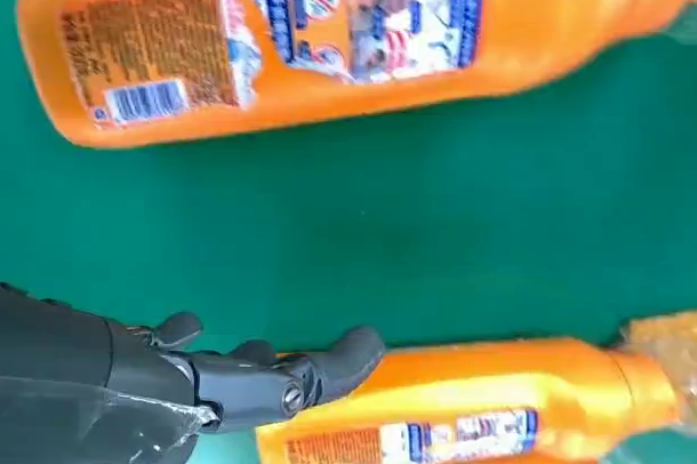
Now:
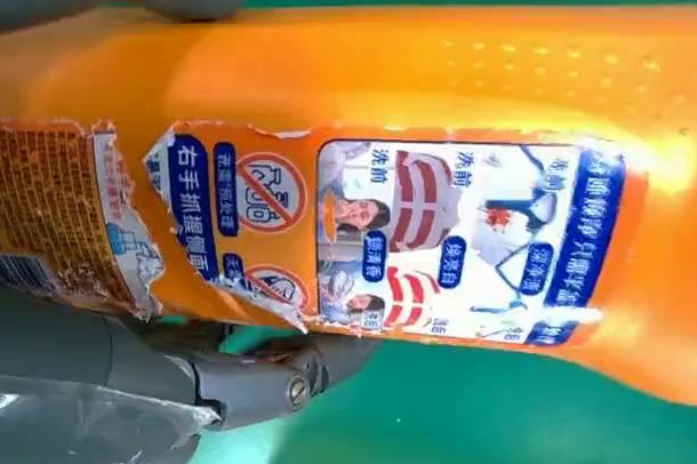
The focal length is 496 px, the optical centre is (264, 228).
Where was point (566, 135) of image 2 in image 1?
out of view
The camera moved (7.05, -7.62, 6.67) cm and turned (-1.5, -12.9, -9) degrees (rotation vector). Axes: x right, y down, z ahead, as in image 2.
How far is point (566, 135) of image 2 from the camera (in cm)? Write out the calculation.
In image 1: out of view, so can't triangulate
Depth ≈ 7.5 cm
